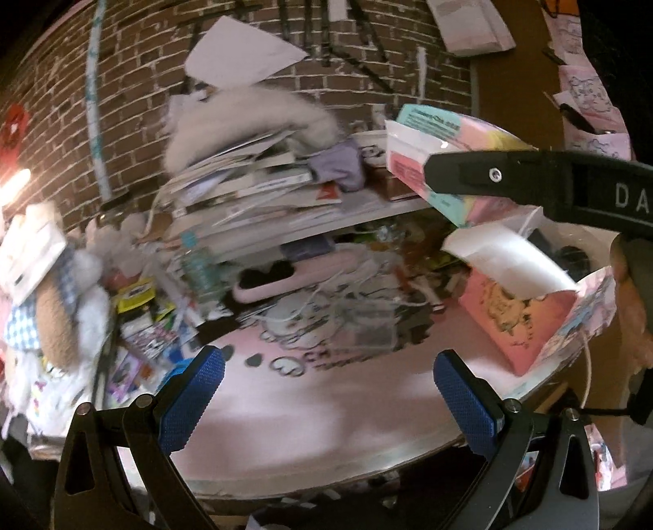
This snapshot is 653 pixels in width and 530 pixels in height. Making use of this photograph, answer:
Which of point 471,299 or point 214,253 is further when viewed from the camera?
point 214,253

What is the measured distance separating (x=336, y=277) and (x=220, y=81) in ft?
1.920

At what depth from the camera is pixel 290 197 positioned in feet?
1.260

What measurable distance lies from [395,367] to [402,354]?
0.021 metres

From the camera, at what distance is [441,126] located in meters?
0.079

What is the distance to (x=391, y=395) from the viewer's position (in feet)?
0.742

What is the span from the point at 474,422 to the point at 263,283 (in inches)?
12.23

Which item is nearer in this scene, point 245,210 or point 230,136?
point 245,210

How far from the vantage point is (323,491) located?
0.522 ft

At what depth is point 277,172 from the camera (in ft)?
1.299

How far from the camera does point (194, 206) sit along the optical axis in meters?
0.388

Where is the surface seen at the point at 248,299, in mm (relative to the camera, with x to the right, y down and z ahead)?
(-108, 30, 340)

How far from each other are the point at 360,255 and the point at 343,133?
273mm

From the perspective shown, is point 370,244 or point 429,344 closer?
point 429,344

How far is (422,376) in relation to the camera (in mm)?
239

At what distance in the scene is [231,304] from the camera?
0.347 meters

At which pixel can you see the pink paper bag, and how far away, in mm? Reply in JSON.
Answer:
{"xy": [526, 317], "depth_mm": 200}

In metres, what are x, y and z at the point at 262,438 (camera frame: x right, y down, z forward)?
(-0.060, 0.149, 0.195)
